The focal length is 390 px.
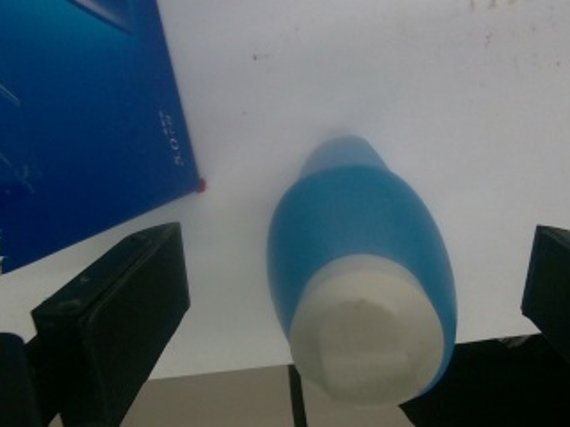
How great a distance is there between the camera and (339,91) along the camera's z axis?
254 millimetres

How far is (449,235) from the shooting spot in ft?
0.869

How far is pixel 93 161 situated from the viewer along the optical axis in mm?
164

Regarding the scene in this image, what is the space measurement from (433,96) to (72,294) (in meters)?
0.240

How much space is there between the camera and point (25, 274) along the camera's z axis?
0.981ft

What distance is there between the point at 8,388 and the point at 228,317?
0.822 feet

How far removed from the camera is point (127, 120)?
0.637 ft

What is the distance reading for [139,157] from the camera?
0.654 ft

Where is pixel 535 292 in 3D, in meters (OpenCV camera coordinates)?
(0.062, 0.020, 0.090)

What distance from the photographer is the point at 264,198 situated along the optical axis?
0.905 feet

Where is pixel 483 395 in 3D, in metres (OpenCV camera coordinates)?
(0.222, 0.204, 0.412)

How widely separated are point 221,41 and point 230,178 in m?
0.091

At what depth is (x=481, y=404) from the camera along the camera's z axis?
1.354 feet

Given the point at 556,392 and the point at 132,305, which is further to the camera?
the point at 556,392

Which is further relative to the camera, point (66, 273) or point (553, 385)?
point (553, 385)

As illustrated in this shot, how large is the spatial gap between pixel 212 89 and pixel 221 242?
107 mm

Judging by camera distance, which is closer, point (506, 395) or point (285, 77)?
point (285, 77)
